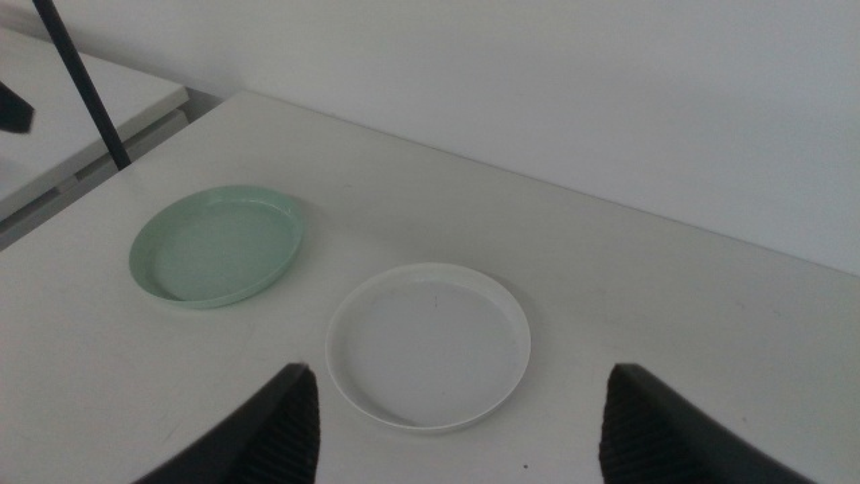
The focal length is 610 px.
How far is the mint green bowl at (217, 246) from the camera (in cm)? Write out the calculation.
Real size ≈ 18.3 cm
Edge pixels: (133, 275), (301, 219)
Size in the image = √((301 - 133)² + (275 - 219)²) = 177 px
Depth = focal length · real size / size in the image = 610 · 18.3 / 177 = 63.1 cm
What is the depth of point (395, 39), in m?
0.723
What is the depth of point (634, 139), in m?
0.634
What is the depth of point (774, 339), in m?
0.543
